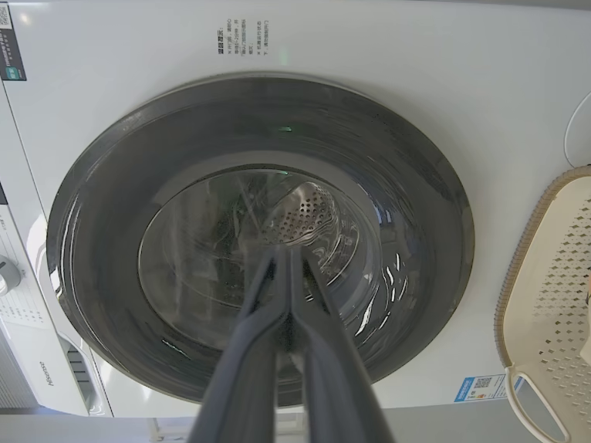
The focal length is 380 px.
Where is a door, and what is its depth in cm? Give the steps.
Location: (108, 186)
Edges: (48, 259), (469, 209)
Apparent size = sqrt((469 - 48)^2 + (259 - 209)^2) = 424 px
Real size ≈ 42.5 cm
Depth = focal length * real size / apparent size = 380 * 42.5 / 424 = 38.1 cm
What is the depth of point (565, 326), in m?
0.469
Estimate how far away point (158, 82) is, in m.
0.338
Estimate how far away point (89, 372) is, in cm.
53.4
